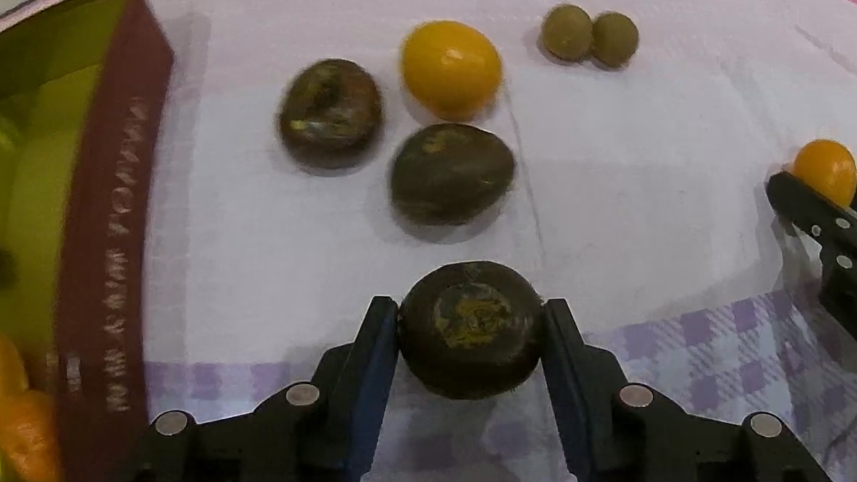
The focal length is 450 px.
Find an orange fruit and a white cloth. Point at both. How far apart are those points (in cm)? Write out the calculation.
Orange fruit: pixel (451, 68), depth: about 15.4 cm
White cloth: pixel (648, 152), depth: about 18.0 cm
Gap across the image: about 8.7 cm
Depth gap = 18.0 - 15.4 = 2.6 cm
Straight-line distance = sqrt(gap across the image^2 + depth gap^2) = sqrt(8.7^2 + 2.6^2) = 9.1 cm
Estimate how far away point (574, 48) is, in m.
0.19
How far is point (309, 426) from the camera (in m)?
0.07
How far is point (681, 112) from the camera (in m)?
0.19
